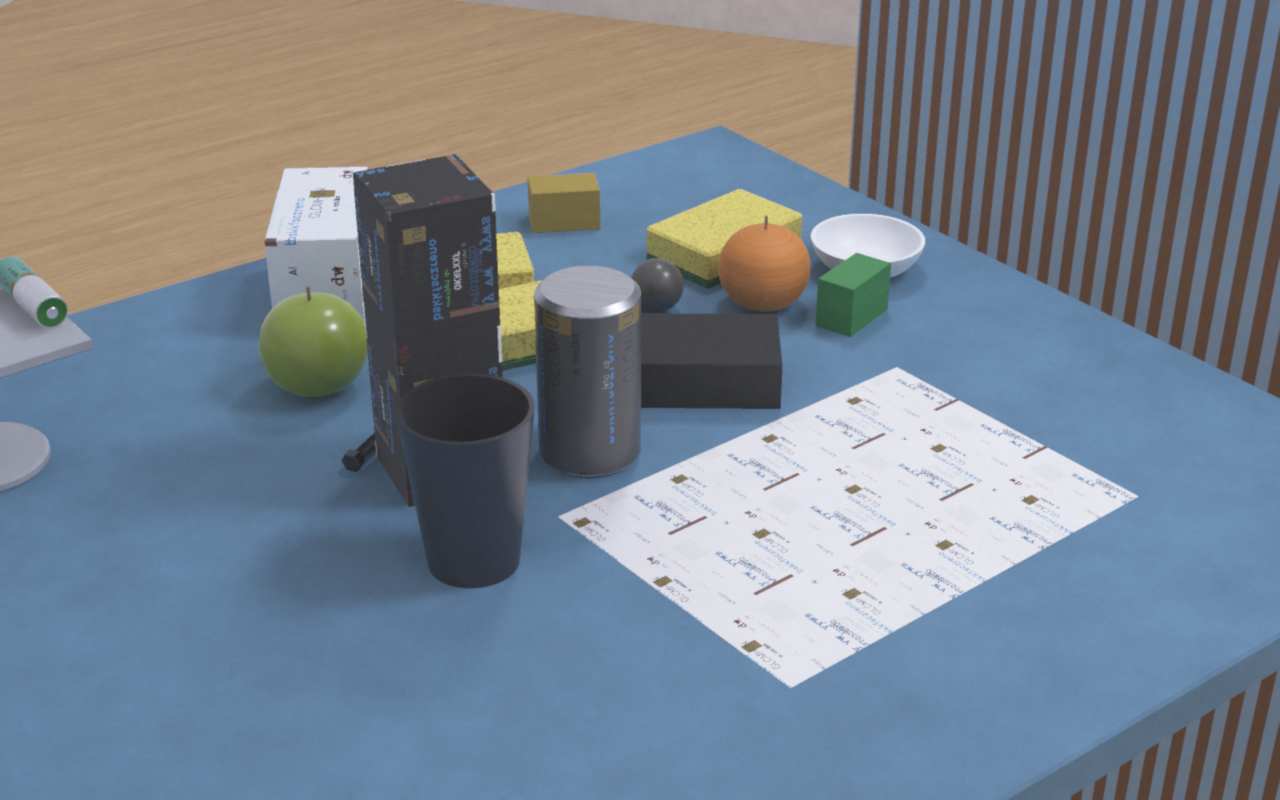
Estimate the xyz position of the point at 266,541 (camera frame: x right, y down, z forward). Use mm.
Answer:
(-226, 85, 1108)

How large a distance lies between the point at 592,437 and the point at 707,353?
0.13m

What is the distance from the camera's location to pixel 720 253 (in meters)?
1.39

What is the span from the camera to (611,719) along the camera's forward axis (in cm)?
96.8

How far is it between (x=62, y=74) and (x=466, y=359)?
3251mm

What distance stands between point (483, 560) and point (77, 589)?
9.36 inches

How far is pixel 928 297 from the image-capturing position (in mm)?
1383

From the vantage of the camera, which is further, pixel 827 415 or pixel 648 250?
pixel 648 250

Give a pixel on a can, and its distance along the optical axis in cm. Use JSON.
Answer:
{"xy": [588, 370], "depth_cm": 112.3}

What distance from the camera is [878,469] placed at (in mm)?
1176

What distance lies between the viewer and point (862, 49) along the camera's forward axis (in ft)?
5.75

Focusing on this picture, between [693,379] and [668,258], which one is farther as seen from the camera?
[668,258]

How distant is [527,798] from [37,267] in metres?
2.57

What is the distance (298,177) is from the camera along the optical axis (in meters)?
1.38

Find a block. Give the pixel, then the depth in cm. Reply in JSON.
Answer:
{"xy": [853, 294], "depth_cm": 131.0}

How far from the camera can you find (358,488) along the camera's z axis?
115.8 cm

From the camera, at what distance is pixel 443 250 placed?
106.3 cm

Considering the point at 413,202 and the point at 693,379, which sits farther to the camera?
the point at 693,379

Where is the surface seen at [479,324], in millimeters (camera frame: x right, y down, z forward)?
(-96, -45, 1098)
